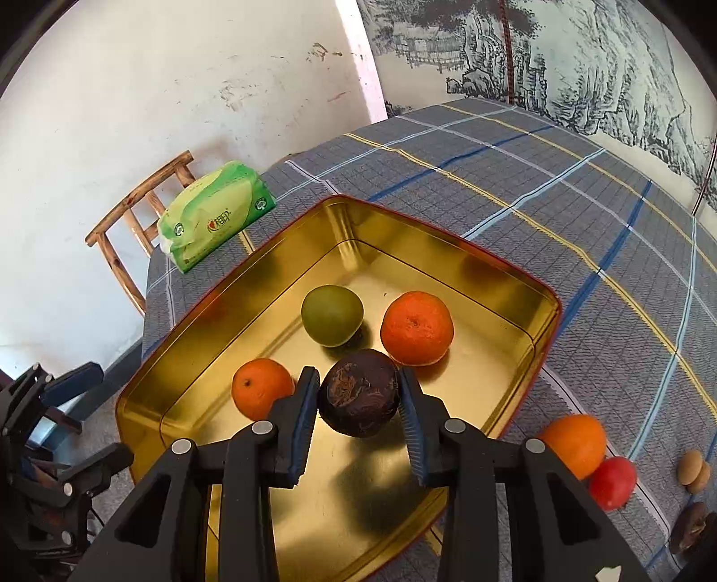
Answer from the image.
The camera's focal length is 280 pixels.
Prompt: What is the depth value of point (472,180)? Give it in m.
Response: 0.257

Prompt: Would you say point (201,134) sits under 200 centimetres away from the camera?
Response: yes

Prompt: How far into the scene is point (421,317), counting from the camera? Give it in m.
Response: 0.139

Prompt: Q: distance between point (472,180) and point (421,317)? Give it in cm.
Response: 20.4

